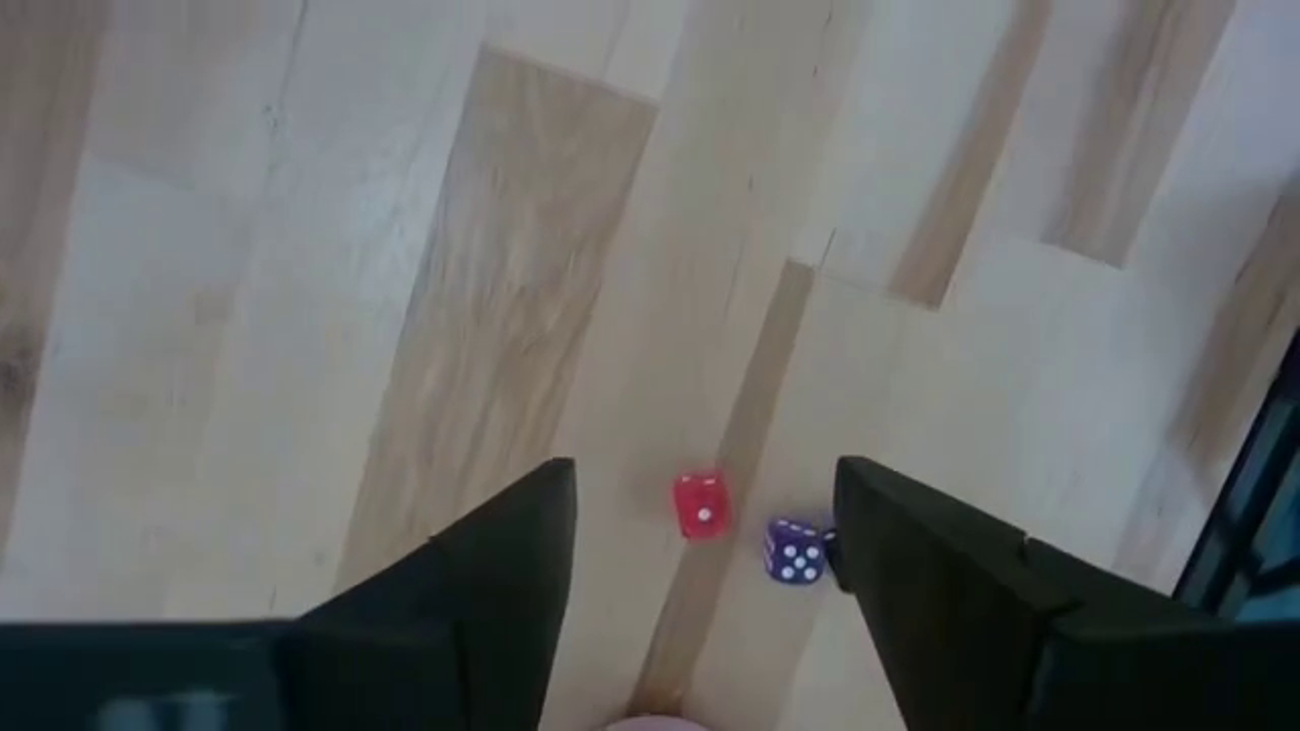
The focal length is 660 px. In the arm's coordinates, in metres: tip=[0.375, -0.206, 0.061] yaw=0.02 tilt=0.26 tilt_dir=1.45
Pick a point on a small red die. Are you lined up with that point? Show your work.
Small red die: at (701, 500)
Where the gripper would land: (683, 420)
Gap right in the image ~ 0.004 m
Gap up in the image ~ -0.020 m
Image right, in the arm's axes = (cos(yaw), sin(yaw)) = (cos(0.02), sin(0.02)) = (1.000, 0.020)
Image up, in the arm's axes = (-sin(yaw), cos(yaw)) = (-0.020, 1.000)
Move = gap right * image right + gap up * image up = 0.004 * (1.000, 0.020) + (-0.020) * (-0.020, 1.000) = (0.004, -0.020) m
Target = tip + move = (0.375, -0.206) + (0.004, -0.020) = (0.379, -0.226) m
Distance to move = sqrt(0.004**2 + (-0.020)**2) = 0.02040 m
Lined up (within 0.02 m)? 0.02040 >= 0.02, so no
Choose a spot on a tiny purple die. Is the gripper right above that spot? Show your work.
Tiny purple die: at (793, 545)
Where the gripper would land: (683, 420)
Gap right in the image ~ 0.028 m
Gap up in the image ~ -0.032 m
Image right, in the arm's axes = (cos(yaw), sin(yaw)) = (cos(0.02), sin(0.02)) = (1.000, 0.020)
Image up, in the arm's axes = (-sin(yaw), cos(yaw)) = (-0.020, 1.000)
Move = gap right * image right + gap up * image up = 0.028 * (1.000, 0.020) + (-0.032) * (-0.020, 1.000) = (0.029, -0.031) m
Target = tip + move = (0.375, -0.206) + (0.029, -0.031) = (0.404, -0.237) m
Distance to move = sqrt(0.029**2 + (-0.031)**2) = 0.042 m
Lined up (within 0.02 m)? 0.042 >= 0.02, so no
